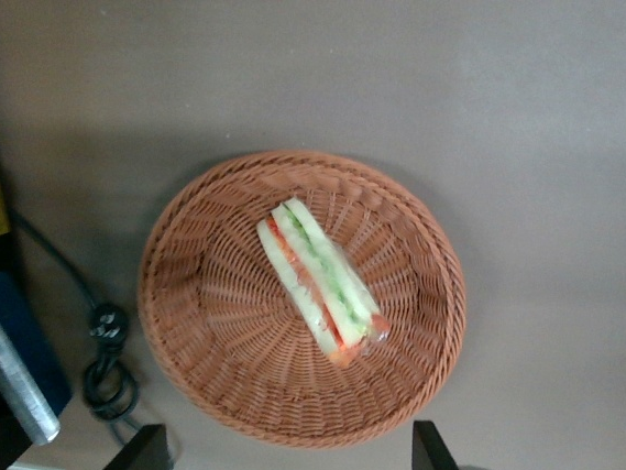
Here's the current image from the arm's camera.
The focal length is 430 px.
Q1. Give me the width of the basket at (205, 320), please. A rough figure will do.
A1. 29 cm

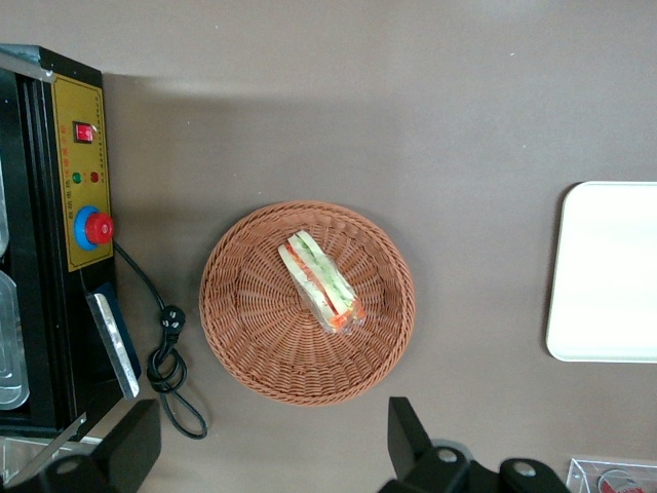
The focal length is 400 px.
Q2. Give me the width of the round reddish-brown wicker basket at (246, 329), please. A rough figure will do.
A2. 30 cm

